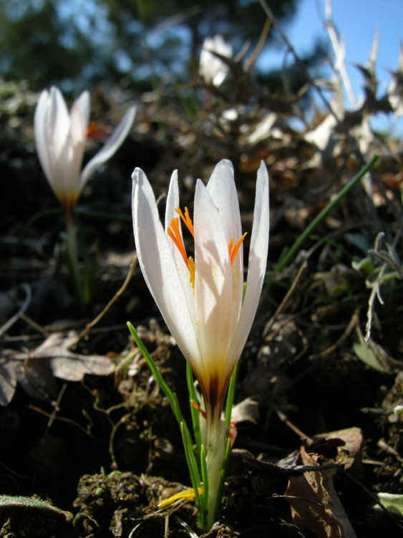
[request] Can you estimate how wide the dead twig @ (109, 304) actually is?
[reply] 0.1 centimeters.
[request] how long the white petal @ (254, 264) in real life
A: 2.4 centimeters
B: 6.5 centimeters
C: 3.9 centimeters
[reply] C
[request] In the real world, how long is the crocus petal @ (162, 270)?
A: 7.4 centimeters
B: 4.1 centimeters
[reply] B
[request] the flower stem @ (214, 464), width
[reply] 0.3 centimeters.
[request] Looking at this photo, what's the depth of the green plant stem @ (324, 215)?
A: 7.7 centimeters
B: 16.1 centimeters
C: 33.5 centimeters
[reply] B
